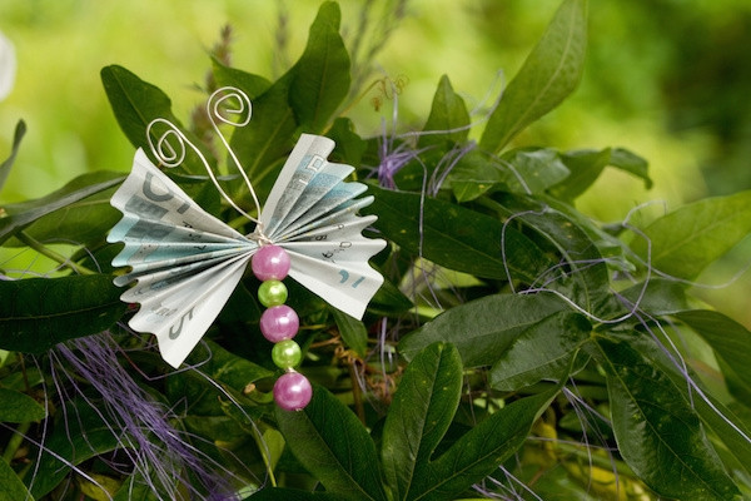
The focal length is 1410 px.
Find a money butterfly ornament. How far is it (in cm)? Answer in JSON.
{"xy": [220, 256], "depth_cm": 31.1}
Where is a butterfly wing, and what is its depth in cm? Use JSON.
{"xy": [173, 259], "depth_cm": 30.5}
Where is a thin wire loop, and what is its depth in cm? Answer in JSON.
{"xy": [215, 115], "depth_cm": 33.3}
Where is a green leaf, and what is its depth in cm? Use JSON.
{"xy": [456, 237], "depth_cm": 34.4}
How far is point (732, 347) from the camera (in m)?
0.360
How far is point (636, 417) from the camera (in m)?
0.329
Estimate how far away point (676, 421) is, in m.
0.325
